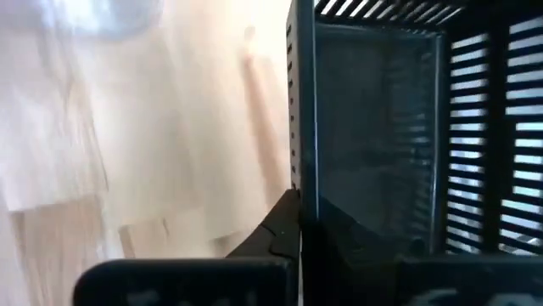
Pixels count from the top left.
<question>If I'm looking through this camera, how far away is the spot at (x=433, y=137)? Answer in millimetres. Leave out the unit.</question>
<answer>179</answer>
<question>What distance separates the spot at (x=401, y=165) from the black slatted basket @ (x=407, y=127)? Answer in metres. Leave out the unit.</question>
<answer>0.024</answer>
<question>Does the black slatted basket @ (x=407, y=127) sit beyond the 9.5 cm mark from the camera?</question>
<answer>Yep</answer>
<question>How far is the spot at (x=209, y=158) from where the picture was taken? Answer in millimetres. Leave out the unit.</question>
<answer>178</answer>
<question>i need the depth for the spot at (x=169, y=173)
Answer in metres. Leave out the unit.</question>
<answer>0.168</answer>
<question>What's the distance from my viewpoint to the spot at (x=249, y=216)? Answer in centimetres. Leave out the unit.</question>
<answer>18.7</answer>
